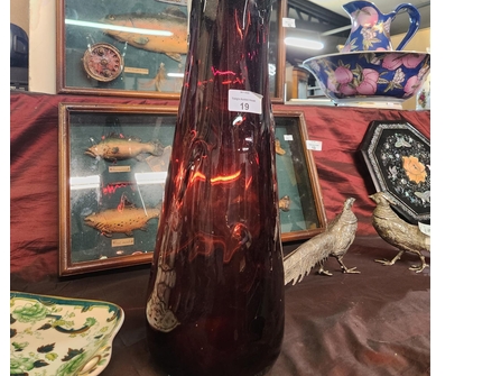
The distance from the camera to the blue and white floral jug is 134 centimetres.
Of the two, the framed display case at (137, 182) and the floral patterned bowl, the farther is the floral patterned bowl.
In the real scene, the framed display case at (137, 182) and the blue and white floral jug at (376, 27) are separated by 81 centimetres, point to point.
